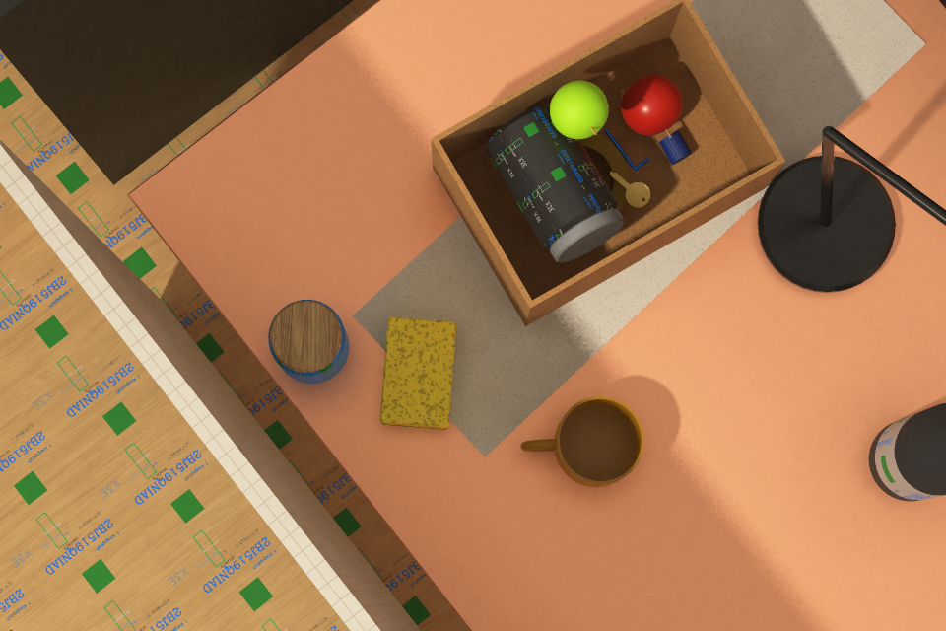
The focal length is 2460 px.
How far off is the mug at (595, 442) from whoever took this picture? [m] The scene depth at the mug at (595, 442) is 2.63 metres.
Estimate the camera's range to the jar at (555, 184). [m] The camera sees the jar at (555, 184) at a depth of 2.51 metres.
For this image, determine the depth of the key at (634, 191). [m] Measured from the camera, the key at (634, 191) is 2.60 metres away.
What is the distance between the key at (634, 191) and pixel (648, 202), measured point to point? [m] The real-world distance between the key at (634, 191) and pixel (648, 202) is approximately 0.06 metres.
